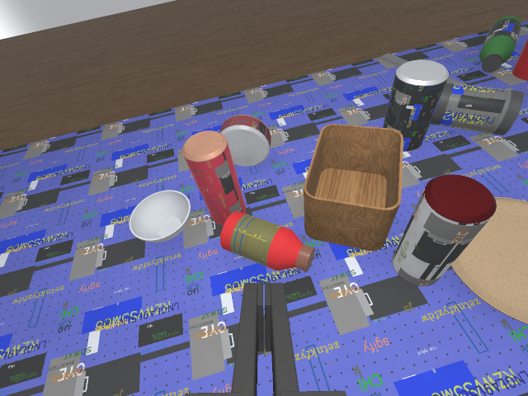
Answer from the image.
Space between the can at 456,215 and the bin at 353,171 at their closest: 1.5 centimeters
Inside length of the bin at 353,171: 13.2 centimeters
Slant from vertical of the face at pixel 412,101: 0 degrees
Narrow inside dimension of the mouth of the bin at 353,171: 9.8 centimeters
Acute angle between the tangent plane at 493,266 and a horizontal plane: 0 degrees
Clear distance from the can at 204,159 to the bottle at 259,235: 1.0 centimeters
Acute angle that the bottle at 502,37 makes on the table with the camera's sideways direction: 56 degrees
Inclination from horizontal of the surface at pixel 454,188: 0 degrees
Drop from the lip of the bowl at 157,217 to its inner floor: 3.3 centimeters
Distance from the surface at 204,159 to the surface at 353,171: 24.6 centimeters
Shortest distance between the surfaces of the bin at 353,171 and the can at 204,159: 8.9 centimeters
